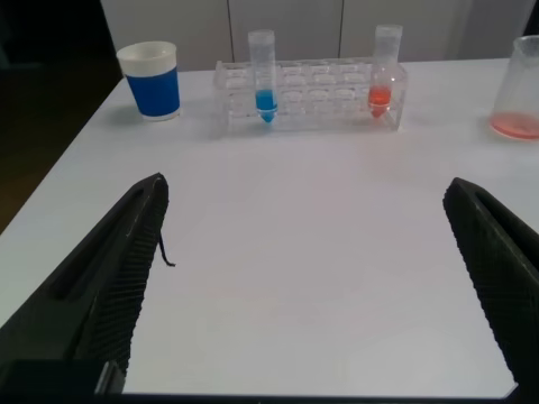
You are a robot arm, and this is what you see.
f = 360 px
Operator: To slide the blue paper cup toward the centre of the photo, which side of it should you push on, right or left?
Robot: Left.
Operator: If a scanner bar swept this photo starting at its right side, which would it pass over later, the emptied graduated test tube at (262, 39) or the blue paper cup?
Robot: The blue paper cup.
